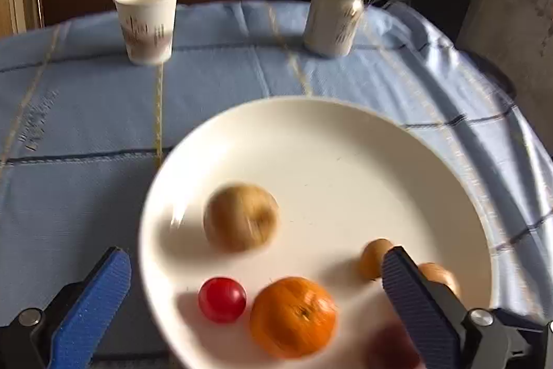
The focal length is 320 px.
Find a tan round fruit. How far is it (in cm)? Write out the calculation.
Pixel: (240, 217)
Endpoints: (204, 218), (278, 218)
Apparent span = 278 - 204 = 74 px
Actual span: about 4.4 cm
Depth = focal length * actual span / apparent span = 320 * 4.4 / 74 = 19.0 cm
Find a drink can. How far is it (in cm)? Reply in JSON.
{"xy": [333, 18], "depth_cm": 34.7}
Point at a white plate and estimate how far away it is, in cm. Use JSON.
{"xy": [364, 143], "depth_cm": 27.5}
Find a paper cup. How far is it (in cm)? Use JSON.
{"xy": [147, 21], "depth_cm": 29.4}
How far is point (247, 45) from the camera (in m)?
0.389
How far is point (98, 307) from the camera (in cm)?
8.3
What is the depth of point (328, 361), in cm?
16.3
